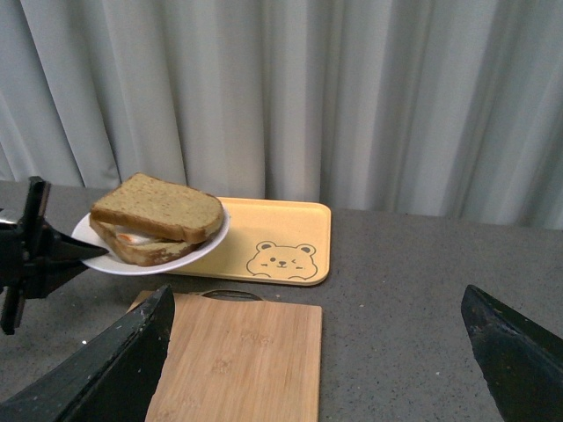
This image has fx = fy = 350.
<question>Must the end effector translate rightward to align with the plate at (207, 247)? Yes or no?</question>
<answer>no</answer>
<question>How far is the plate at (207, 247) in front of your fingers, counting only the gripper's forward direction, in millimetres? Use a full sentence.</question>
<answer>The forward distance from the fingertips along the gripper's axis to the plate at (207, 247) is 286 millimetres.</answer>
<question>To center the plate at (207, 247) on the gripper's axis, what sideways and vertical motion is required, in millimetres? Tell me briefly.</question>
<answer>Move 103 millimetres left and 187 millimetres down.</answer>
